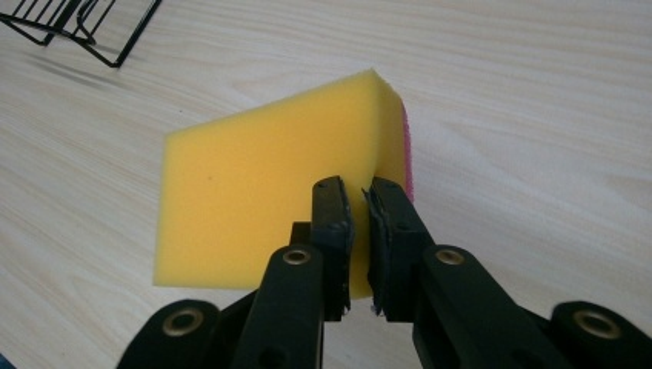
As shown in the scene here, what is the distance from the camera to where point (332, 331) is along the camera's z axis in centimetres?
18.4

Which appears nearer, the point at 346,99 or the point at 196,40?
the point at 346,99

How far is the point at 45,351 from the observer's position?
22.6 centimetres

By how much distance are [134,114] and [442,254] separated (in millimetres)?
277

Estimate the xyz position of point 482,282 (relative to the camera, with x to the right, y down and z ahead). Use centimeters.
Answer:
(3.0, 1.8, 6.3)

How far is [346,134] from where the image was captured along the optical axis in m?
0.116

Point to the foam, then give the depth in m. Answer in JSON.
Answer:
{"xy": [262, 185], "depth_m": 0.141}

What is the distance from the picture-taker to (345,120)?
0.119m

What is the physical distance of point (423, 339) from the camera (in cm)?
7.0

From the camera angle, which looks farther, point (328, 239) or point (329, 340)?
point (329, 340)

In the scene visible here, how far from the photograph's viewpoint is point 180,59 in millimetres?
277

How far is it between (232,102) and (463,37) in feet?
0.547

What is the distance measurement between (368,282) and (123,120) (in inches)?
10.38

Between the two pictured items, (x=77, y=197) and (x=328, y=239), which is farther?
(x=77, y=197)

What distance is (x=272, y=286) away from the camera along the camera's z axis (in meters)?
0.063

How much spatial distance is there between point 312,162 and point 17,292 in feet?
0.886

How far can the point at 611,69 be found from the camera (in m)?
0.191

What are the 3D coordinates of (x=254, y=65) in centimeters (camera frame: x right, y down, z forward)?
(-5.4, -9.1, 25.5)
